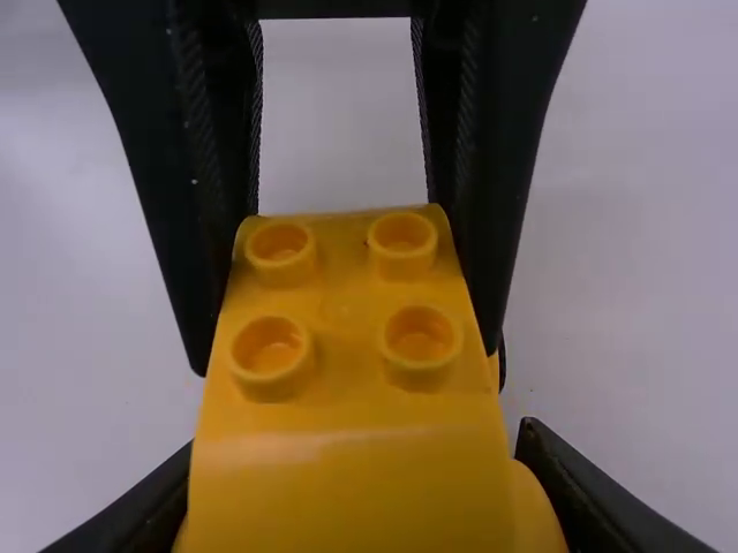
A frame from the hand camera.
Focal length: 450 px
Input: Which sits in front relative to the camera, the point at (91,338) or the point at (603,479)?
Output: the point at (603,479)
Input: Which sits in front relative to the camera, the point at (302,144) or the point at (171,141)?
Output: the point at (171,141)
Input: Which sits in front relative to the camera, the point at (414,357) or the point at (316,84)?
Output: the point at (414,357)
Input: Tell me how far into the scene the point at (635,392) sits, measured from the camera.
Output: approximately 109 mm
